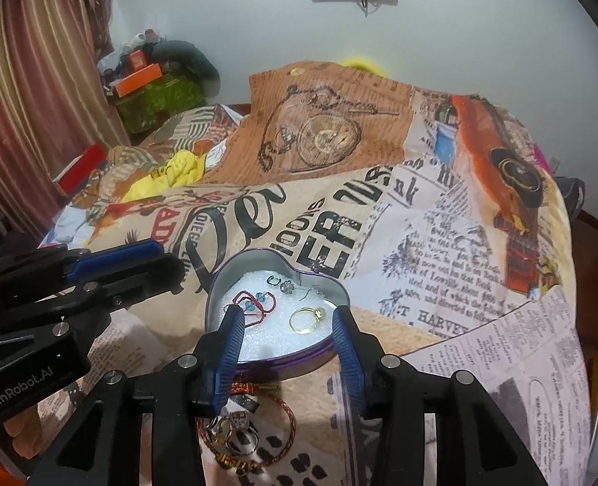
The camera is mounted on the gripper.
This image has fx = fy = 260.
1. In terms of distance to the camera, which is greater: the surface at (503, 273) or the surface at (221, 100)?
the surface at (221, 100)
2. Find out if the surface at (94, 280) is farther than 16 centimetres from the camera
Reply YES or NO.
NO
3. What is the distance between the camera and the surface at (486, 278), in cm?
18.7 centimetres
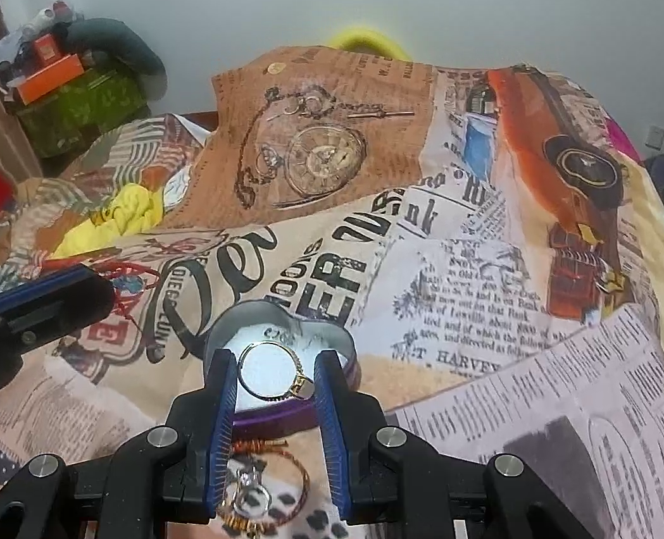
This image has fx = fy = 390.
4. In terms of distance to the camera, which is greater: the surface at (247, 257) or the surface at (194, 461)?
the surface at (247, 257)
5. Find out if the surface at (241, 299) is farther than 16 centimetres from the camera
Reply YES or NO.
YES
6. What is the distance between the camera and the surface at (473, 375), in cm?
25.0 centimetres
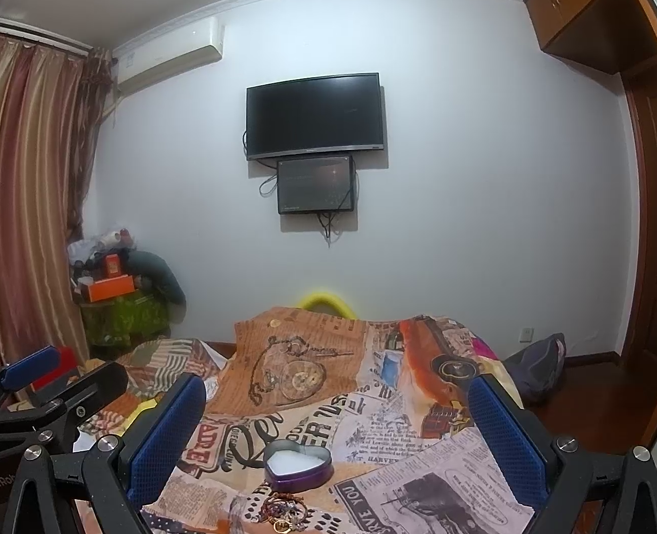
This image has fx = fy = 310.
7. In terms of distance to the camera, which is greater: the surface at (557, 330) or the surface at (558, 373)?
the surface at (557, 330)
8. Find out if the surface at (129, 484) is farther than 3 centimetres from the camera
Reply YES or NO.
YES
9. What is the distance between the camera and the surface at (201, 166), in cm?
169.7 centimetres
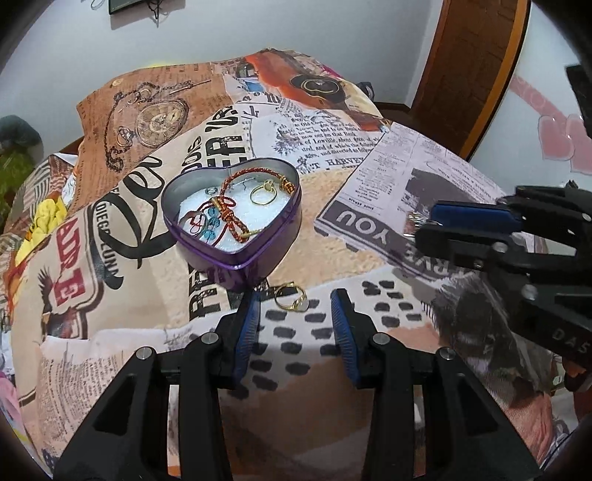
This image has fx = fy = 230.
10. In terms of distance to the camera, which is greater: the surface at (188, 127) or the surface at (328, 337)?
the surface at (188, 127)
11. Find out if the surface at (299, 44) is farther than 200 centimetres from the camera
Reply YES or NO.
NO
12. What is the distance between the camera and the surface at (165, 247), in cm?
15.6 centimetres
